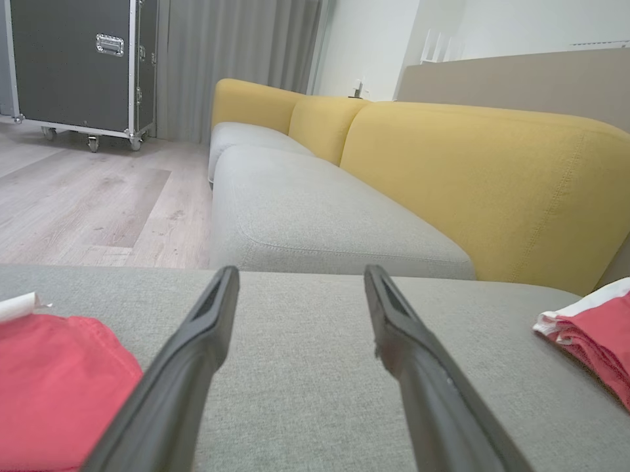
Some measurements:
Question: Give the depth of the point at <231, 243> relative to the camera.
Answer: 24.0 inches

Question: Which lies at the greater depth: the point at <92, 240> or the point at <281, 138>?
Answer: The point at <281, 138>

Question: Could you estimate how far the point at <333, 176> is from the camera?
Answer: 46.2 inches

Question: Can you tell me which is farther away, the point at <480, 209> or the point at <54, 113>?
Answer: The point at <54, 113>

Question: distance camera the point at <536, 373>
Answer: 11.8 inches

